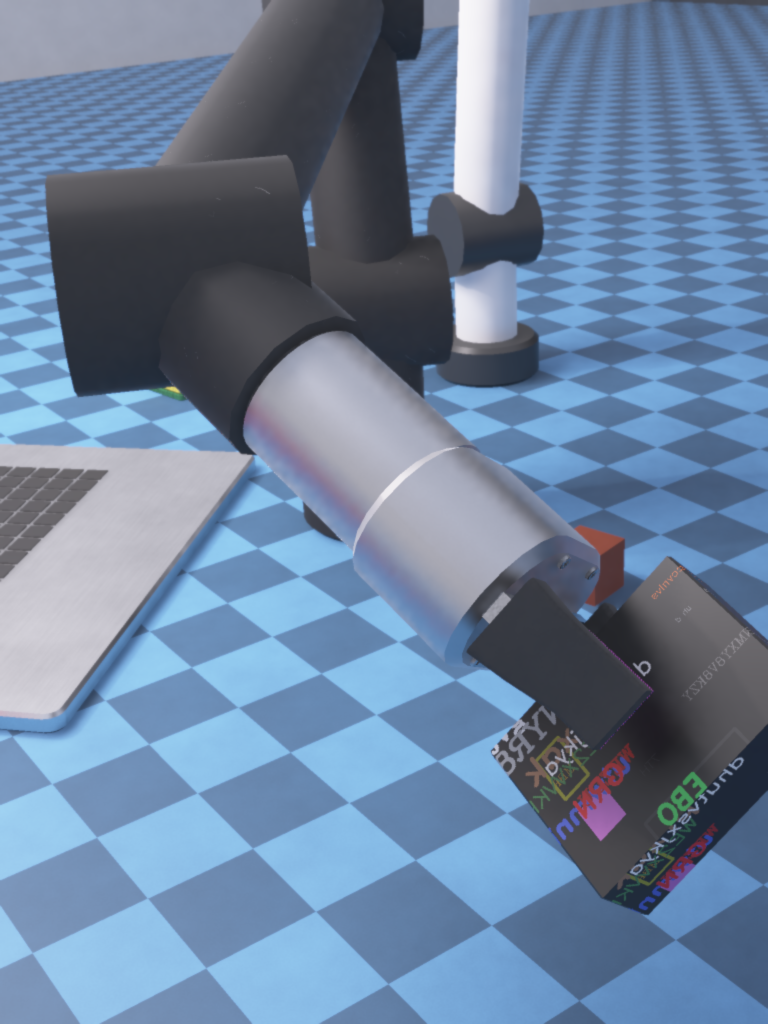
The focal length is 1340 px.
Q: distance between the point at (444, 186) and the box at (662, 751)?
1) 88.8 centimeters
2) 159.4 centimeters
2)
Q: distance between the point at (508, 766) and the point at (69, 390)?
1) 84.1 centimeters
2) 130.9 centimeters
1)
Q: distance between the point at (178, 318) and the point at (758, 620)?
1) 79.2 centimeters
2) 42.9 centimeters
2)
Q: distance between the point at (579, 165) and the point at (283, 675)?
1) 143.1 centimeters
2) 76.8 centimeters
1)
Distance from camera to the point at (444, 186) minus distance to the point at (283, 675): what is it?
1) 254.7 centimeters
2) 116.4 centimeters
2)
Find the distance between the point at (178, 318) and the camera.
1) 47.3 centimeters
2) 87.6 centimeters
1)
